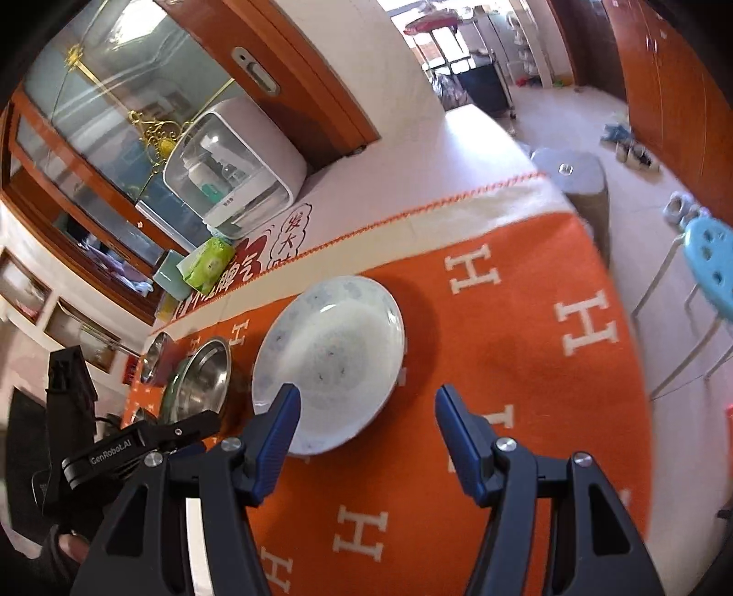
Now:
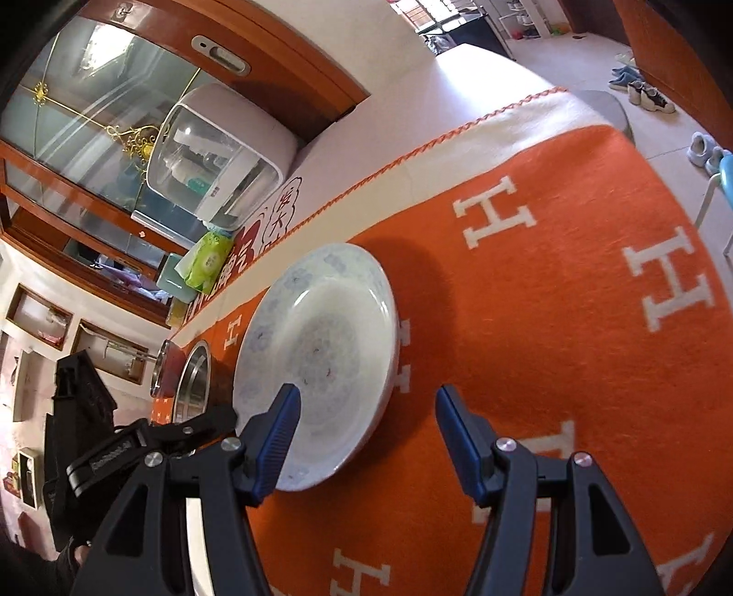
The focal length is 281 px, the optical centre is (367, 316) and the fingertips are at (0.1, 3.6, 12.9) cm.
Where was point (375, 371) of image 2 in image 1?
[382, 371]
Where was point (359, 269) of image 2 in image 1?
[373, 297]
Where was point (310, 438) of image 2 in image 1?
[323, 417]
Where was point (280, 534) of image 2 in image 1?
[286, 498]
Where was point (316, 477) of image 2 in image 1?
[325, 446]
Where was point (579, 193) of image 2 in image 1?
[535, 263]
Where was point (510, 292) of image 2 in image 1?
[477, 325]
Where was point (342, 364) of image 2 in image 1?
[354, 365]
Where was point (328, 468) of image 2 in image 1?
[336, 440]
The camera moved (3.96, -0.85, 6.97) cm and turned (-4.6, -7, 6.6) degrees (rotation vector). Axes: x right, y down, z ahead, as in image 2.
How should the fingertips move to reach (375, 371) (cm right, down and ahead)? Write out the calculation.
Match in image 1: (382, 371)
Lens distortion: small
Without the rotation = (382, 371) rotated by (4.6, 7, -6.6) degrees = (421, 345)
Shift in x = 421 - 375 = 46 px
Pixels from centre = 421 - 367 = 54 px
Depth = (focal length · move right - pixels from centre · move ahead) / shift = (281 · 3.96 - 54 · 6.97) / 46 = (1112.76 - 376.38) / 46 = 736.38 / 46 = 16.0 cm
Right of the camera = (x - centre x) · depth / focal length = (375 - 367) · 16.0 / 281 = 0.5 cm
Down from the camera = (y - centre y) · depth / focal length = (371 - 316) · 16.0 / 281 = 3.1 cm
From the fingertips = (right, down, depth) - fingertips = (0.5, 3.1, 16.0) - (0.1, 3.6, 12.9) = (0.4, -0.5, 3.1) cm
If I closed now, would that point be between the fingertips? no
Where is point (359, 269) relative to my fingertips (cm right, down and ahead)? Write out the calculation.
Match in image 1: (373, 297)
Lens distortion: small
Without the rotation = (373, 297) rotated by (4.6, 7, -6.6) degrees = (404, 271)
Shift in x = 404 - 359 = 45 px
Pixels from centre = 404 - 367 = 37 px
Depth = (focal length · move right - pixels from centre · move ahead) / shift = (281 · 3.96 - 37 · 6.97) / 45 = (1112.76 - 257.89) / 45 = 854.87 / 45 = 19.0 cm
Right of the camera = (x - centre x) · depth / focal length = (359 - 367) · 19.0 / 281 = -0.5 cm
Down from the camera = (y - centre y) · depth / focal length = (269 - 316) · 19.0 / 281 = -3.2 cm
From the fingertips = (right, down, depth) - fingertips = (-0.5, -3.2, 19.0) - (0.1, 3.6, 12.9) = (-0.6, -6.8, 6.1) cm
If I closed now, would that point be between the fingertips? no
